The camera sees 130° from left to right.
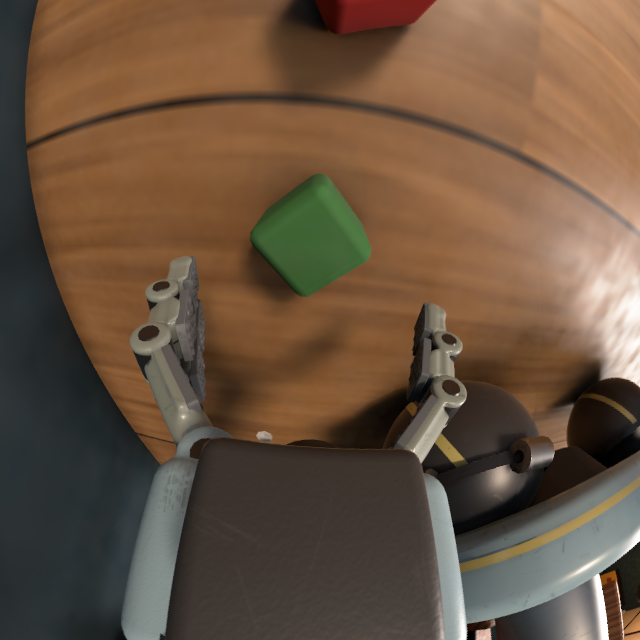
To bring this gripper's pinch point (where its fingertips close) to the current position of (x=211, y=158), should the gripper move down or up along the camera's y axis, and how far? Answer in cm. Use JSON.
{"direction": "up", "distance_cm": 10.4}

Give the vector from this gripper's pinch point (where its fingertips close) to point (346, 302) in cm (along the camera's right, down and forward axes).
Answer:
(2.7, -0.6, 9.2)

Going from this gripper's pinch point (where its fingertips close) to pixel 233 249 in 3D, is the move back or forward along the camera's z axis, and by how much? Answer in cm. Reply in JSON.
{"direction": "forward", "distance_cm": 6.3}

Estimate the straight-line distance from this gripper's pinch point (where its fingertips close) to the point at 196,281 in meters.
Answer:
0.059

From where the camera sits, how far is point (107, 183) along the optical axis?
0.544 feet

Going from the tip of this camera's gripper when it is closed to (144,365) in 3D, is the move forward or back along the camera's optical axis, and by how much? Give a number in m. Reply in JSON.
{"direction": "back", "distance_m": 0.066}

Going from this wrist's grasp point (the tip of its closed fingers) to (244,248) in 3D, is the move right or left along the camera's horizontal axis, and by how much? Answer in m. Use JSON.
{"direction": "left", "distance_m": 0.054}

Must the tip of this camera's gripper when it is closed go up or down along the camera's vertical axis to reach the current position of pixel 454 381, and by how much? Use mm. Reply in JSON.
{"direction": "down", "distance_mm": 32}

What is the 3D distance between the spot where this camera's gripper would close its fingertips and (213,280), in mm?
119

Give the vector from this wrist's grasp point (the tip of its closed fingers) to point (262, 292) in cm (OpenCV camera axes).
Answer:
(-4.3, -1.5, 8.7)

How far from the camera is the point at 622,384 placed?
0.821 ft

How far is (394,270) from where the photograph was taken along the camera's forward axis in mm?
218

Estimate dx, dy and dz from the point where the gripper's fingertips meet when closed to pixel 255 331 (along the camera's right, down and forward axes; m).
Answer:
(-0.055, 0.019, 0.113)

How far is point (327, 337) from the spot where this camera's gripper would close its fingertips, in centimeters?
11.9

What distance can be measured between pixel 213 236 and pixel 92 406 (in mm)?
322

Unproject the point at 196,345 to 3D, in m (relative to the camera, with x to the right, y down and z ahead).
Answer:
(-0.055, 0.011, 0.116)

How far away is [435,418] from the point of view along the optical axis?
0.086 m

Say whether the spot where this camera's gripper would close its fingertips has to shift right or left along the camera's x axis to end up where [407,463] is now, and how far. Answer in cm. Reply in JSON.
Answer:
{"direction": "right", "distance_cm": 1.7}

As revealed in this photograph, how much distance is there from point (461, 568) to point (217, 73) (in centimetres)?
38.5

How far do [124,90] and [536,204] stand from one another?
0.338 m
